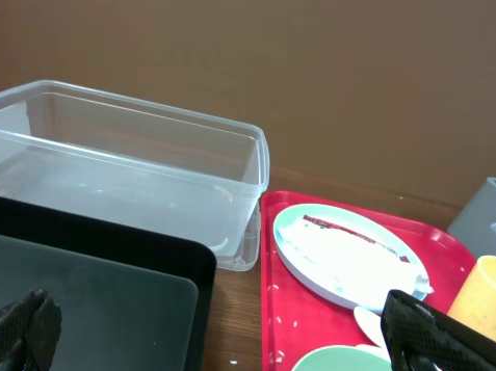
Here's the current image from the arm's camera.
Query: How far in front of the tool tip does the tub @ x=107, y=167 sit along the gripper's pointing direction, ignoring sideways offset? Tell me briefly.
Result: Estimated 21.9cm.
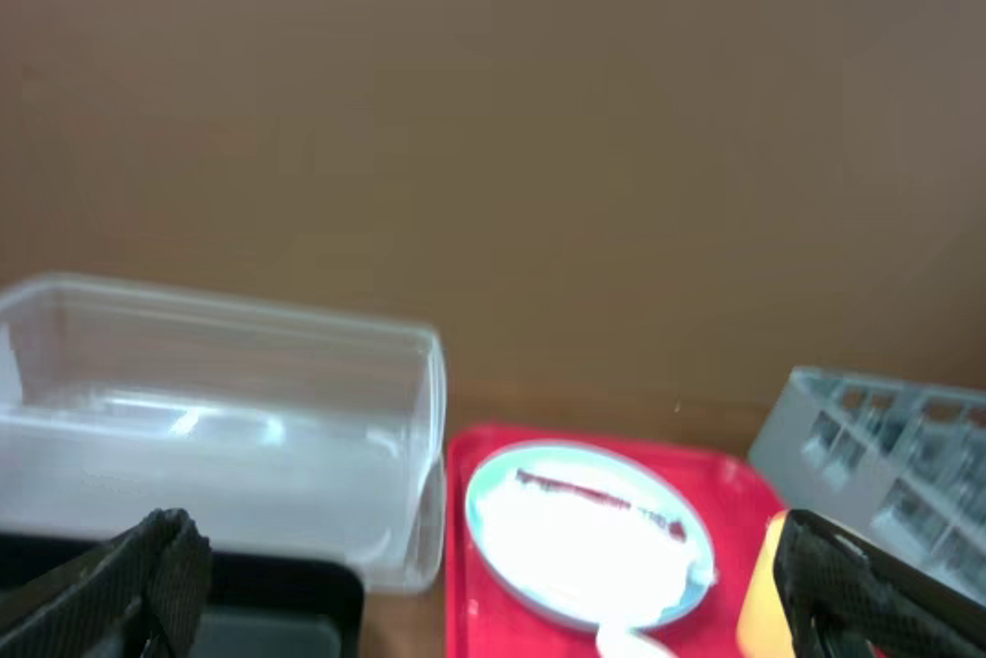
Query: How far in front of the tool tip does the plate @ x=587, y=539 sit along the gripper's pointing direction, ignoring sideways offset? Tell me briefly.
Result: Estimated 26.4cm.
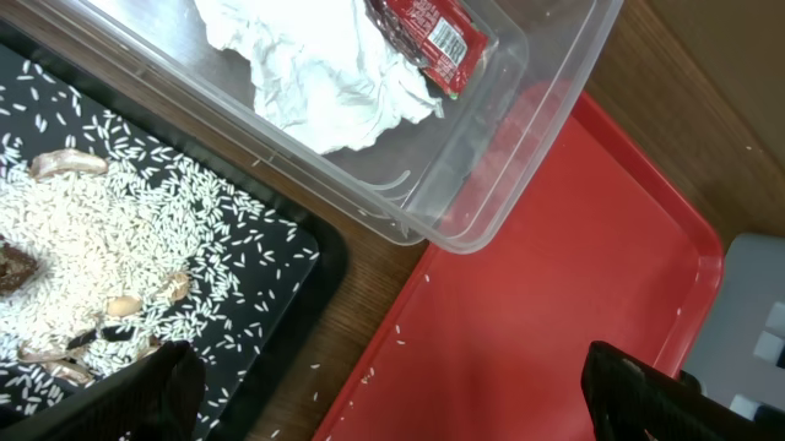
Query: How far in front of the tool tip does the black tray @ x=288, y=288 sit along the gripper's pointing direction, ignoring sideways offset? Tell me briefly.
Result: Estimated 14.4cm.
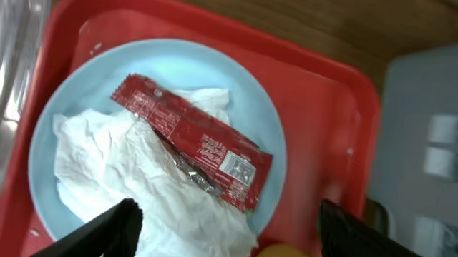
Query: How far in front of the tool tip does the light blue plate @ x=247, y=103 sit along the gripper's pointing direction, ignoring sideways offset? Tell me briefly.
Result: Estimated 12.5cm.
